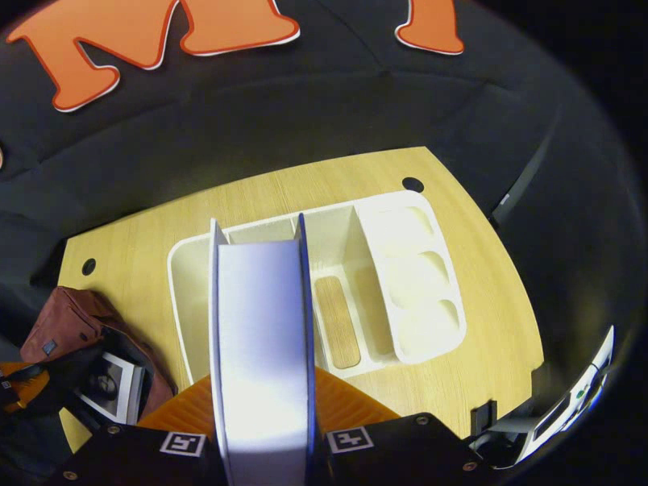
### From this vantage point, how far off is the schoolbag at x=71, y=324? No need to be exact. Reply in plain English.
The camera is separated from the schoolbag at x=71, y=324 by 11 inches.

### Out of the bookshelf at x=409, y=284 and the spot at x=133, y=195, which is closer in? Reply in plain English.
In the comparison between the bookshelf at x=409, y=284 and the spot at x=133, y=195, the closer to the camera is the bookshelf at x=409, y=284.

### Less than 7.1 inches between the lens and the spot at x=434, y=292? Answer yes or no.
No.

